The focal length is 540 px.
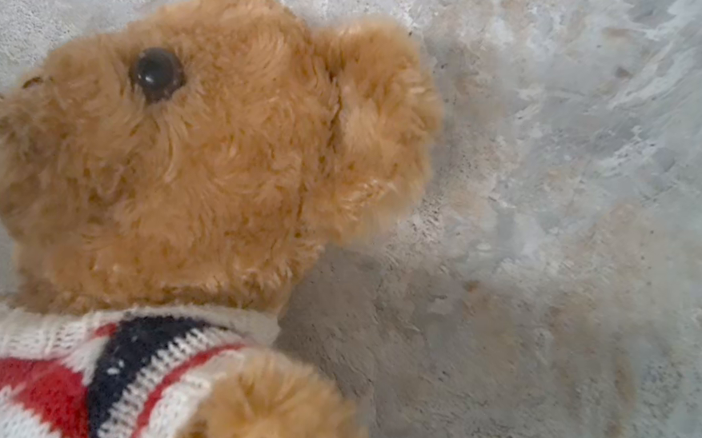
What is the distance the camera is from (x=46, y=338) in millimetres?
122

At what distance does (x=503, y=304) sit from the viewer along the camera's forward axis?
189mm

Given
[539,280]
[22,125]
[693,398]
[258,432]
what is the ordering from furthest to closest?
[539,280], [693,398], [22,125], [258,432]

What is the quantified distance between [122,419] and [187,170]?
0.06 m

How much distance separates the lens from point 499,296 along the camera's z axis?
190mm

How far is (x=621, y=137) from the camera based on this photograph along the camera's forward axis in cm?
20.1

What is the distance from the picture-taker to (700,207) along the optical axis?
18.6cm

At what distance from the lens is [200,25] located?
0.15 m

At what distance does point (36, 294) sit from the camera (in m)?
0.14

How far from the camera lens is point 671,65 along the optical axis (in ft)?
0.68

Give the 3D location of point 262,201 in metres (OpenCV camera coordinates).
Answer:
(-0.025, -0.004, 0.144)

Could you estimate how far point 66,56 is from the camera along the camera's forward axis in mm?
138

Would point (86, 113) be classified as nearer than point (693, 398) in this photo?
Yes

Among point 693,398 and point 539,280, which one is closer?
point 693,398

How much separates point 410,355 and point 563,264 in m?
0.06

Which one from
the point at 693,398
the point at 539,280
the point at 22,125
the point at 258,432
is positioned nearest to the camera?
the point at 258,432

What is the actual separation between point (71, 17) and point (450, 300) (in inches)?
10.80

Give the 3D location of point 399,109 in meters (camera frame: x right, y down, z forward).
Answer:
(0.012, -0.027, 0.145)

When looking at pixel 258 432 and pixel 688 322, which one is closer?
pixel 258 432

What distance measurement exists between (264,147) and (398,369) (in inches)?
3.49

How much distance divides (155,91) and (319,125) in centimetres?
4.6

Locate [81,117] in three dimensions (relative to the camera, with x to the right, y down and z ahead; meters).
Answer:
(-0.072, -0.025, 0.134)

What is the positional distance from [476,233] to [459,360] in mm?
42
